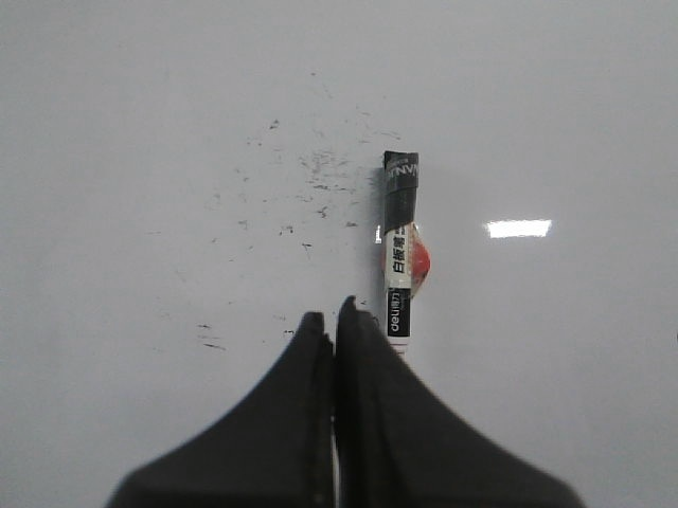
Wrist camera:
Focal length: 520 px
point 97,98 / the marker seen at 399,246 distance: 21.3 cm
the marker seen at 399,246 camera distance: 30.3 cm
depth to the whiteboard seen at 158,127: 33.3 cm
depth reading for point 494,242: 32.4 cm
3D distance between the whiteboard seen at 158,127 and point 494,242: 22.3 cm
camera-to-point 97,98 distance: 33.6 cm
